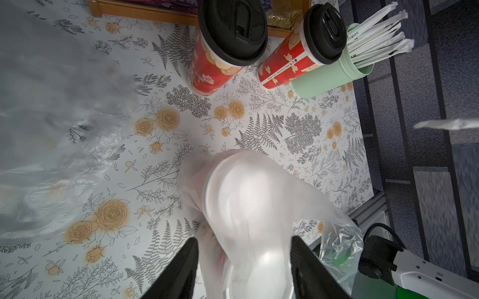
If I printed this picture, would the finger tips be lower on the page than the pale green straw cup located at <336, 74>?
yes
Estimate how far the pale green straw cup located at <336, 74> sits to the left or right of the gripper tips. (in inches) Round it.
8 inches to the right
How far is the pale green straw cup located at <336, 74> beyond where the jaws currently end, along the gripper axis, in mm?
337 millimeters
